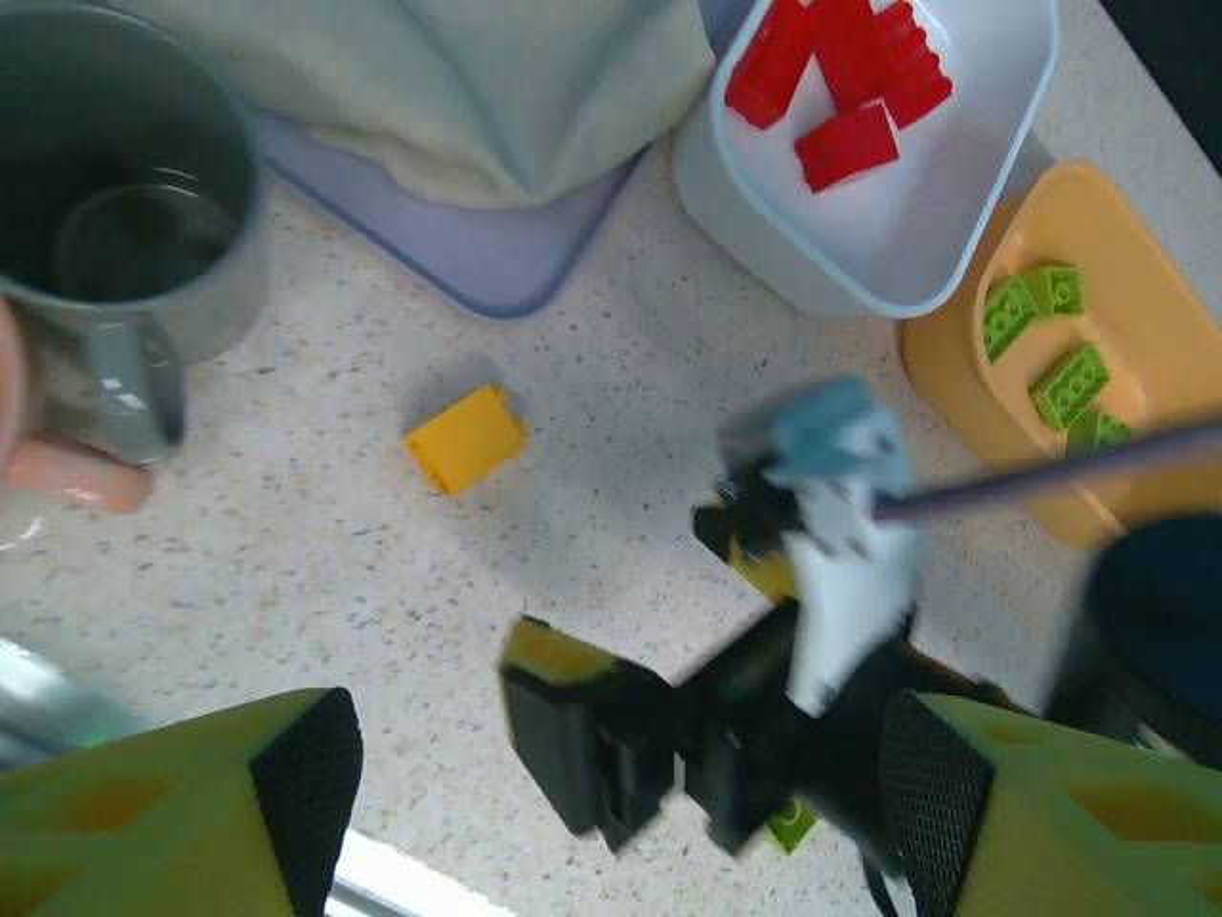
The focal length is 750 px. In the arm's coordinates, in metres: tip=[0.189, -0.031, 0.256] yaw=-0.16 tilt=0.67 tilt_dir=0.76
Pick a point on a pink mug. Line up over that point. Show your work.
Pink mug: at (44, 463)
Where the gripper would land: (373, 562)
Error right in the picture ≈ -0.102 m
Error up in the picture ≈ 0.037 m
Picture right, in the arm's axes = (cos(yaw), sin(yaw)) = (cos(-0.16), sin(-0.16)) = (0.987, -0.159)
Picture up, in the arm's axes = (-sin(yaw), cos(yaw)) = (0.159, 0.987)
Move = error right × picture right + error up × picture up = -0.102 × (0.987, -0.159) + 0.037 × (0.159, 0.987) = (-0.095, 0.053) m
Goal = tip + move = (0.189, -0.031) + (-0.095, 0.053) = (0.094, 0.022) m
Length of the move = √((-0.095)² + 0.053²) = 0.109 m
Lined up before moving (within 0.02 m)? 0.109 ≥ 0.02, so no
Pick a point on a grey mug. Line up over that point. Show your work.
Grey mug: at (134, 172)
Where the gripper would land: (373, 562)
Error right in the picture ≈ -0.091 m
Error up in the picture ≈ 0.148 m
Picture right, in the arm's axes = (cos(yaw), sin(yaw)) = (cos(-0.16), sin(-0.16)) = (0.987, -0.159)
Picture up, in the arm's axes = (-sin(yaw), cos(yaw)) = (0.159, 0.987)
Move = error right × picture right + error up × picture up = -0.091 × (0.987, -0.159) + 0.148 × (0.159, 0.987) = (-0.066, 0.161) m
Goal = tip + move = (0.189, -0.031) + (-0.066, 0.161) = (0.123, 0.130) m
Length of the move = √((-0.066)² + 0.161²) = 0.174 m
Lined up before moving (within 0.02 m)? 0.174 ≥ 0.02, so no
